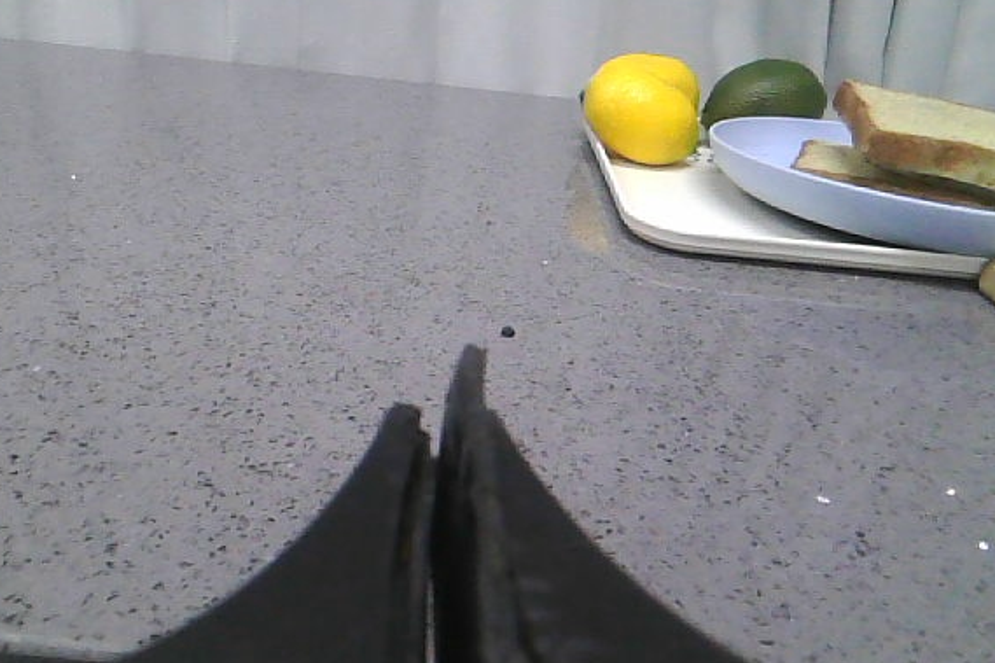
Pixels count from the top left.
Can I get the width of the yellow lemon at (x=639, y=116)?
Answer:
2.1 inches
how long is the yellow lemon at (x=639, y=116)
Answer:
3.2 inches
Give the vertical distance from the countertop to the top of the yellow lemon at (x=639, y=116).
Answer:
2.3 inches
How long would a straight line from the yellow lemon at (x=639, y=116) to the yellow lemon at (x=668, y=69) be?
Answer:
3.1 inches
